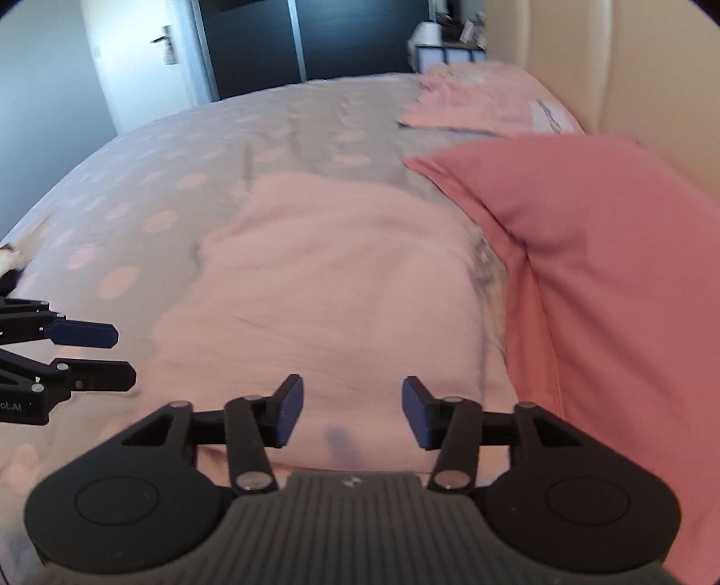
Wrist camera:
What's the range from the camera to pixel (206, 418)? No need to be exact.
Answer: Looks like 8 centimetres.
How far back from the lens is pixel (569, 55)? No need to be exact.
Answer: Close to 52 centimetres.
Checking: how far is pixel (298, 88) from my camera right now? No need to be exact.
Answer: About 111 centimetres from the camera.
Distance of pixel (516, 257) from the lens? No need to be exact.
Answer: I'd say 31 centimetres.
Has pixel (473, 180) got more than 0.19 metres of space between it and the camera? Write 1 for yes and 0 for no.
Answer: 1
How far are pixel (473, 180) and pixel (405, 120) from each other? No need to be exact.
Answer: Roughly 35 centimetres.
